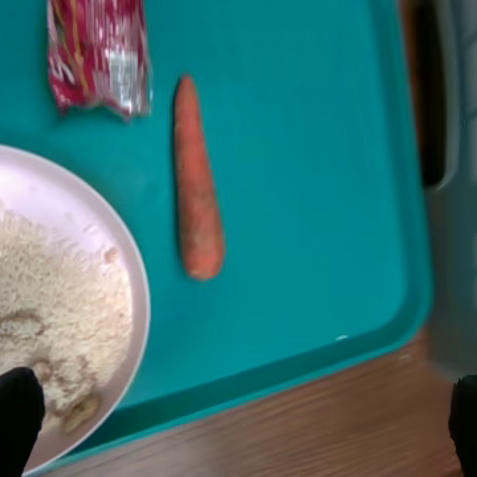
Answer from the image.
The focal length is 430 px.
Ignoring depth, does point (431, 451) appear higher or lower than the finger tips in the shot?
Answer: Point (431, 451) is lower in the shot.
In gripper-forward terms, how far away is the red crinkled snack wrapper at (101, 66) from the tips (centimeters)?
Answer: Around 20.5 cm to go.
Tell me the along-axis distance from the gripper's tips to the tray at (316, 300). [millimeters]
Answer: Approximately 205 mm.
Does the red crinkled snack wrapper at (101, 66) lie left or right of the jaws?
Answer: The red crinkled snack wrapper at (101, 66)? left.
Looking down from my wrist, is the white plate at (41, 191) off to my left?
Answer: yes
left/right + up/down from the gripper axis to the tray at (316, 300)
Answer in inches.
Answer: Shift 2.1 in to the right and 4.5 in down.
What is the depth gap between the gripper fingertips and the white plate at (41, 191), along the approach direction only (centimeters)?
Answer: About 16.1 cm along the axis.
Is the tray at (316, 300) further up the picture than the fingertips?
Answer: Yes.
